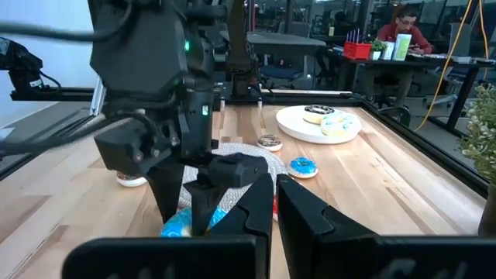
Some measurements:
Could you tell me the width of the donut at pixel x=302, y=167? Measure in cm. Roughly 4.6 centimetres
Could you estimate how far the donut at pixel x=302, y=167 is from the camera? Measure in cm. Roughly 41.1 centimetres
